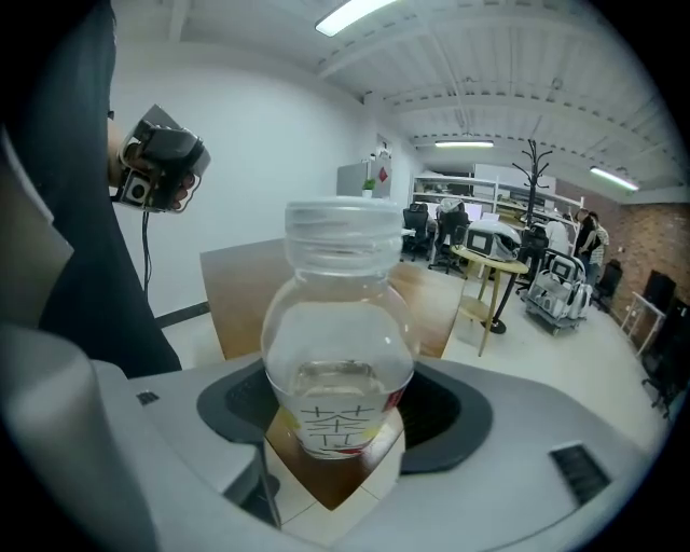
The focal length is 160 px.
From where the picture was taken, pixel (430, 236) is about 10.4 ft away.
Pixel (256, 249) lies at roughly 2.6 ft from the camera.
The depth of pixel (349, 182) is 6.4 ft.
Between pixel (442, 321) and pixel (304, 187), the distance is 6.5 ft.
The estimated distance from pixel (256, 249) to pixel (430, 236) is 11.1 ft.
